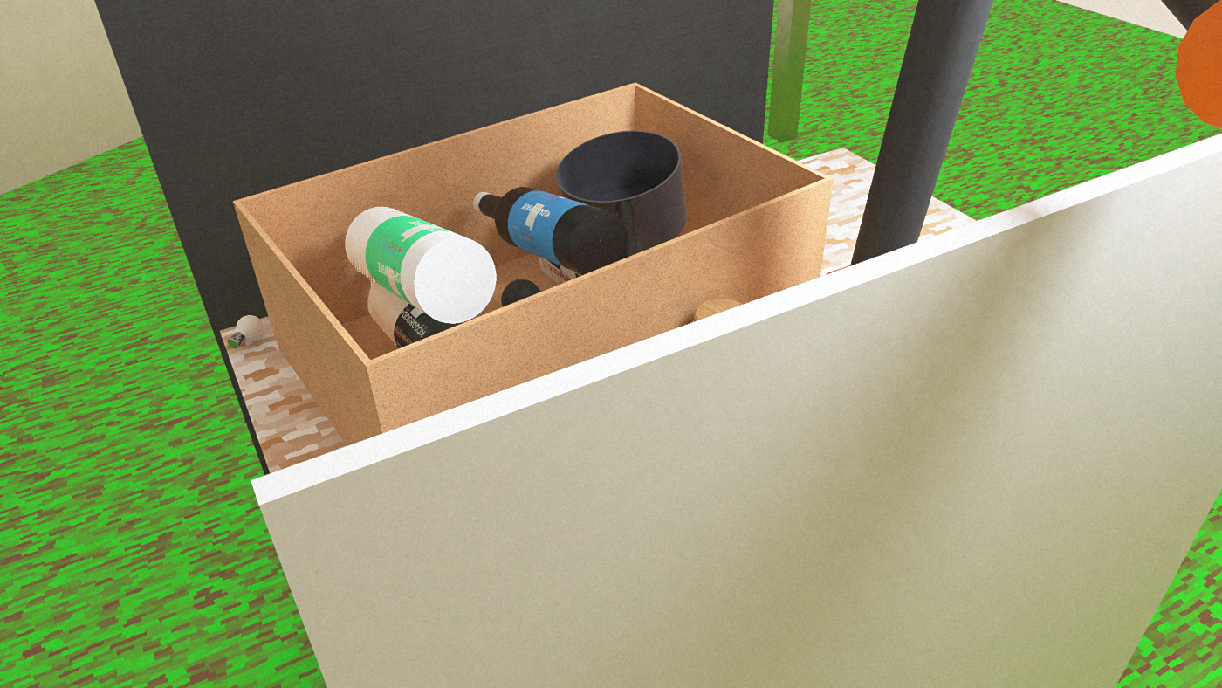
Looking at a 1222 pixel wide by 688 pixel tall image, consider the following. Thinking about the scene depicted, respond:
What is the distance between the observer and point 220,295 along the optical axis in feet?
4.914

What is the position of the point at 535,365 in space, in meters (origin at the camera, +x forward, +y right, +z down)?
(0.953, -0.079, 0.022)

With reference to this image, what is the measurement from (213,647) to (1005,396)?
5.683ft

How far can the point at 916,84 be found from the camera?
84.5cm

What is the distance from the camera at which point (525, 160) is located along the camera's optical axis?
4.275 ft

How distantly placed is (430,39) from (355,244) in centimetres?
54.2

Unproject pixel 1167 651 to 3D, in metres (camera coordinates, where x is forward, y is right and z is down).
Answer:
(1.846, 1.127, 0.623)

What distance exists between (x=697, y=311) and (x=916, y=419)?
1.135 ft

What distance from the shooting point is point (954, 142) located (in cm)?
376.1

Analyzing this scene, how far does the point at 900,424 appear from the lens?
72.8 cm

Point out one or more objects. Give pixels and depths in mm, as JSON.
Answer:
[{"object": "pot", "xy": [629, 176], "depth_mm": 1329}]

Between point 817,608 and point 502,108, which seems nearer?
point 817,608

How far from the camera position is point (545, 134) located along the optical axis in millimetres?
1302

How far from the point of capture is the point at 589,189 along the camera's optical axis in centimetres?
132.0

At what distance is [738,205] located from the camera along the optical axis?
125.4 cm

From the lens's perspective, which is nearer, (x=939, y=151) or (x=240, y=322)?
(x=939, y=151)

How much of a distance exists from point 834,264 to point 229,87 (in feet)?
3.041

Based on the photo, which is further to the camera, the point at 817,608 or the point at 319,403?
the point at 319,403
